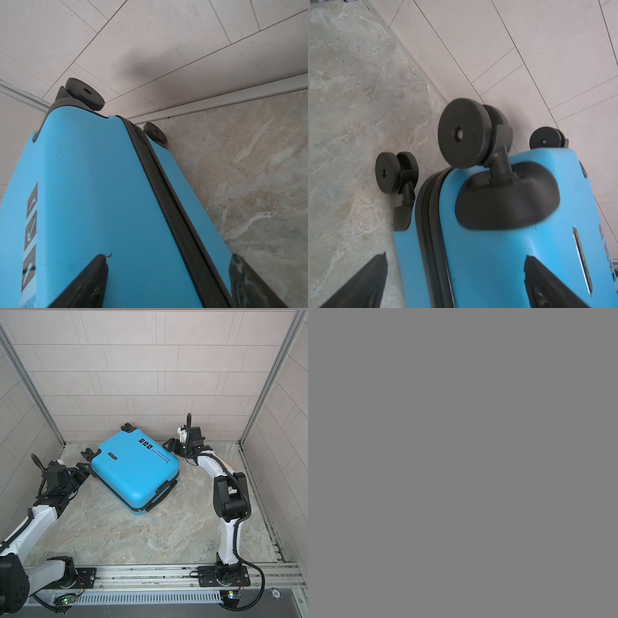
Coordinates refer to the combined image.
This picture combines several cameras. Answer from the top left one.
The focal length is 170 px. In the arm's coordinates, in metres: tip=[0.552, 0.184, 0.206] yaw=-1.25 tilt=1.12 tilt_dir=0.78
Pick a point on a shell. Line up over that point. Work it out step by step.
Shell: at (86, 187)
Spot straight below the gripper: (261, 259)
Offset right in the picture ≈ -0.058 m
Offset up in the picture ≈ 0.050 m
Picture right, in the arm's axes = (cos(yaw), sin(yaw)) = (cos(-1.25), sin(-1.25)) = (0.315, -0.949)
Picture up, in the arm's axes = (-sin(yaw), cos(yaw)) = (0.949, 0.315)
Move = offset right × picture right + offset up × picture up = -0.058 × (0.315, -0.949) + 0.050 × (0.949, 0.315) = (0.029, 0.071) m
Target = tip + move = (0.552, 0.184) + (0.029, 0.071) = (0.581, 0.255) m
Distance to move = √(0.029² + 0.071²) = 0.077 m
Lined up before the move (within 0.02 m)? 0.077 ≥ 0.02, so no
